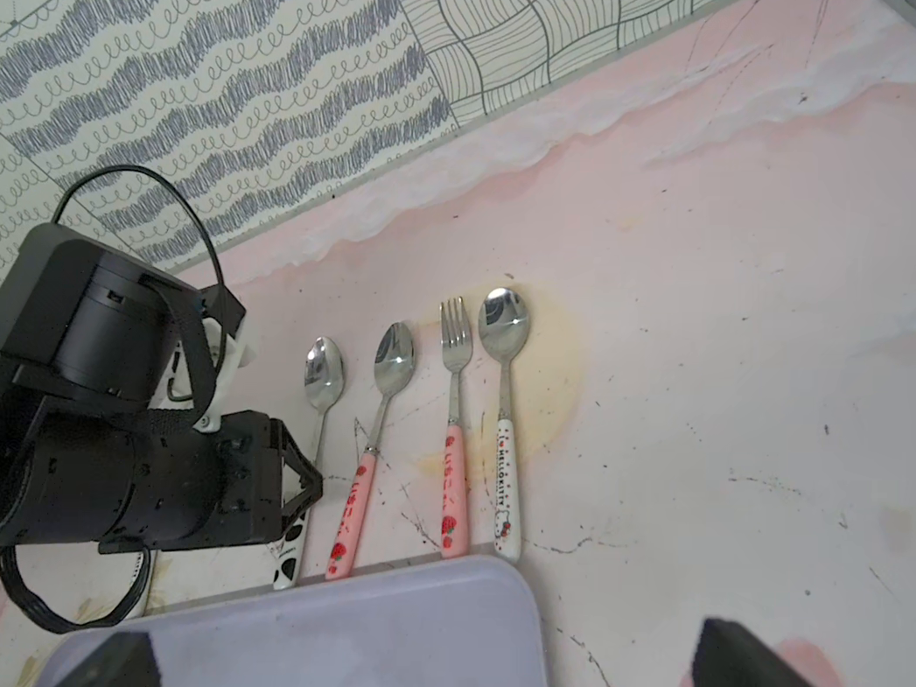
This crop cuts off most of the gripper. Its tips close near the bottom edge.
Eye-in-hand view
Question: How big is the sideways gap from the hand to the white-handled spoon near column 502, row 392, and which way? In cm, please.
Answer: right: 5 cm

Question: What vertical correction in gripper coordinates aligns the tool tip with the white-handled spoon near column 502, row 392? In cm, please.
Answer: down: 13 cm

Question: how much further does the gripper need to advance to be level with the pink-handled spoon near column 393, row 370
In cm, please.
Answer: 31 cm

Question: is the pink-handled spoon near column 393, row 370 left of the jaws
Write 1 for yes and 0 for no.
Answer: 1

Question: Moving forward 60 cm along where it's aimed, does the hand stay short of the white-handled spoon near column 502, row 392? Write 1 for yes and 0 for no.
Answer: 0

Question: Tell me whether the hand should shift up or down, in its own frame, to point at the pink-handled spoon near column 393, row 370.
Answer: down

